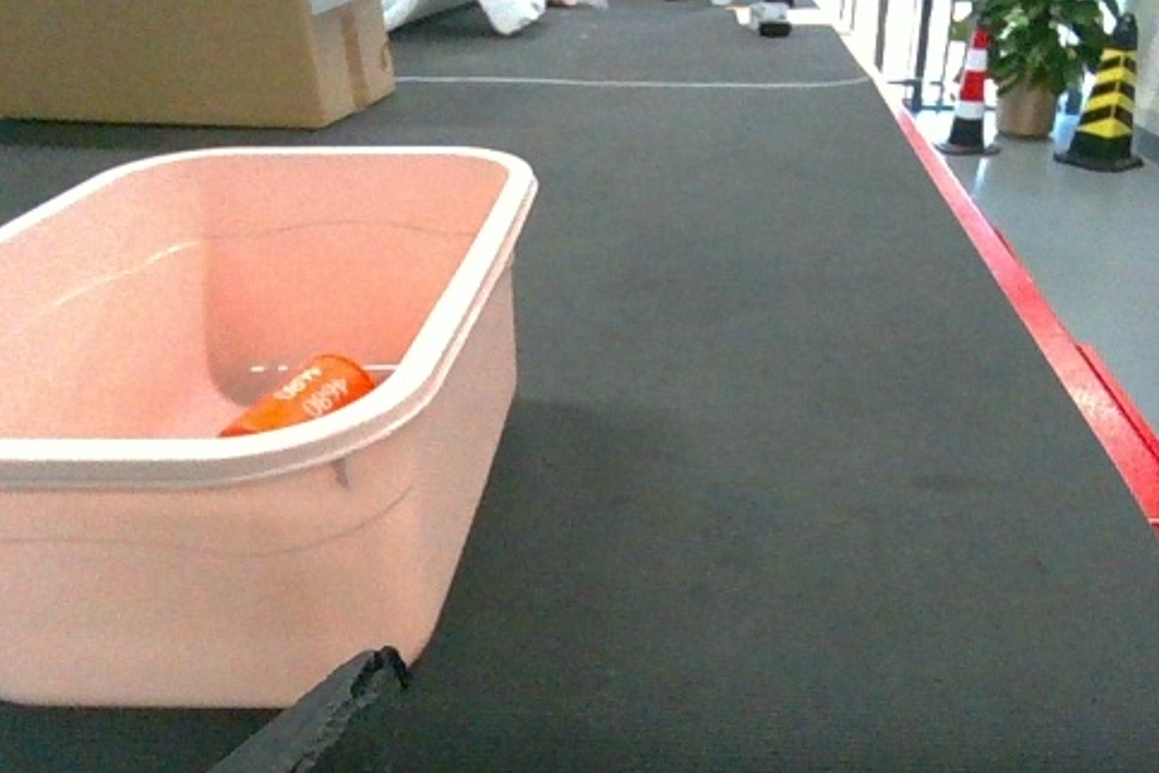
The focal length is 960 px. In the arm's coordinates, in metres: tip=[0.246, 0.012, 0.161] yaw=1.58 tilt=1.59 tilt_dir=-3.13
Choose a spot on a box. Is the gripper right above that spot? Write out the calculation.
Box: pixel (123, 558)
Going straight down, the gripper lands: below the image
Offset right in the image ≈ -0.204 m
Offset up in the image ≈ 0.182 m
Image right, in the arm's axes = (cos(yaw), sin(yaw)) = (cos(1.58), sin(1.58)) = (-0.009, 1.000)
Image up, in the arm's axes = (-sin(yaw), cos(yaw)) = (-1.000, -0.009)
Move = offset right × image right + offset up × image up = -0.204 × (-0.009, 1.000) + 0.182 × (-1.000, -0.009) = (-0.180, -0.206) m
Goal = tip + move = (0.246, 0.012) + (-0.180, -0.206) = (0.066, -0.194) m
Length of the move = √((-0.180)² + (-0.206)²) = 0.274 m
Lined up (within 0.02 m)? 0.274 ≥ 0.02, so no
